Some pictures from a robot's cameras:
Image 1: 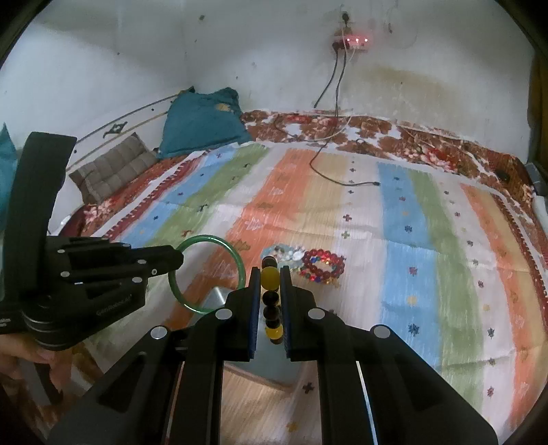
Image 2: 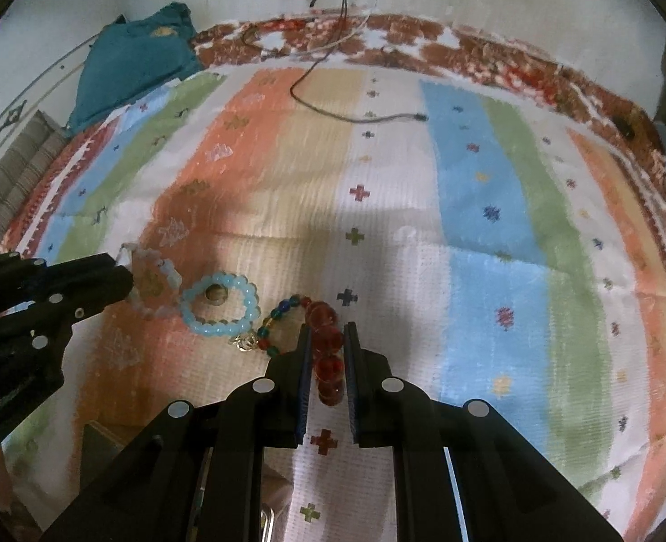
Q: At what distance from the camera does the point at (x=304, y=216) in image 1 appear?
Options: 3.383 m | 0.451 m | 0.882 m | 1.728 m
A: 0.451 m
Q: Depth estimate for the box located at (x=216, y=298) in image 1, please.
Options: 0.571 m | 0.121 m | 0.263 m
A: 0.263 m
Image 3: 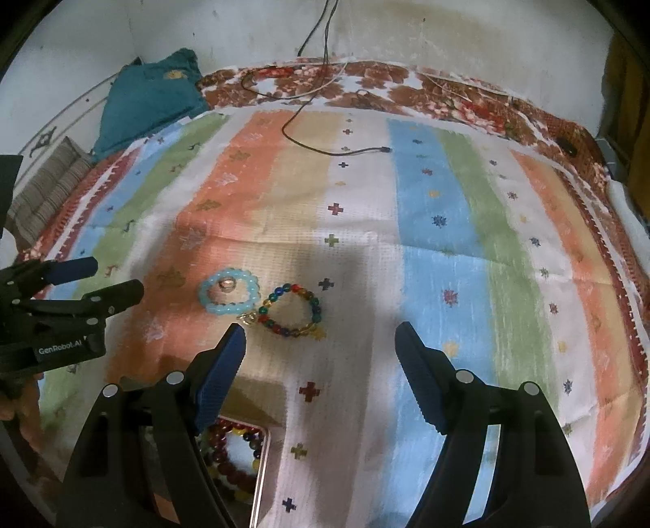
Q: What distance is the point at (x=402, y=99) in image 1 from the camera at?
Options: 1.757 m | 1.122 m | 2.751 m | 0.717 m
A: 0.717 m
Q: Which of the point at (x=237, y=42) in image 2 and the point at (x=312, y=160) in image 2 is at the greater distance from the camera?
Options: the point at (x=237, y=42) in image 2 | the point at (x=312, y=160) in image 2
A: the point at (x=237, y=42) in image 2
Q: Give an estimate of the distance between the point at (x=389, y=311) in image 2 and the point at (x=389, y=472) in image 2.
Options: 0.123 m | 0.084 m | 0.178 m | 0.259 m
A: 0.123 m
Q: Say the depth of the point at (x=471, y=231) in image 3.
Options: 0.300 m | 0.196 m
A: 0.300 m
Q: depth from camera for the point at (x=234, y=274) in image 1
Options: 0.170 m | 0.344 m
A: 0.344 m
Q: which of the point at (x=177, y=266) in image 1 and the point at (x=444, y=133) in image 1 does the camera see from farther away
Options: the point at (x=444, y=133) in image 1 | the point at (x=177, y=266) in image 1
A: the point at (x=444, y=133) in image 1
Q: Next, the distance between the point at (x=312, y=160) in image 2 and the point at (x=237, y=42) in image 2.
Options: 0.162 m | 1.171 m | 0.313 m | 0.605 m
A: 0.605 m
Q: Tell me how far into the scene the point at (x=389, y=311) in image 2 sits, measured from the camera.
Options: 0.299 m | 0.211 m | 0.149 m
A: 0.211 m
